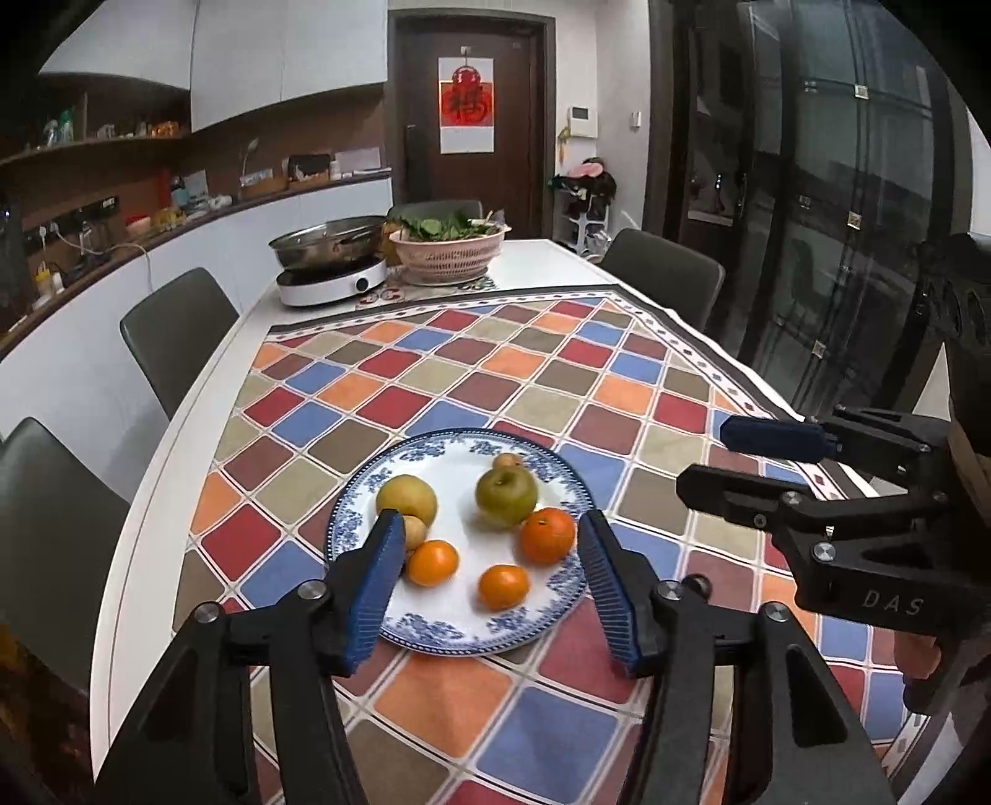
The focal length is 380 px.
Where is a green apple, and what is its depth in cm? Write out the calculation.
Pixel: (506, 496)
Edges: (484, 514), (530, 473)
Apparent span = √((530 − 484)² + (514 − 473)²) = 62 px
Physical span ≈ 4.6 cm
Distance = focal length × physical span / apparent span = 380 × 4.6 / 62 = 28.2 cm
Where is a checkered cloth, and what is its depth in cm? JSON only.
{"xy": [471, 366], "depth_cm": 49.9}
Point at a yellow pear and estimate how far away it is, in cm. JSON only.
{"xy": [407, 500], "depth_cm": 27.0}
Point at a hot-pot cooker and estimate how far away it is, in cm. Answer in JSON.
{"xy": [332, 264], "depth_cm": 66.1}
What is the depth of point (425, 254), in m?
0.677
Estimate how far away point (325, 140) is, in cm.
146.9
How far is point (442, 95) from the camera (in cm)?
161.2
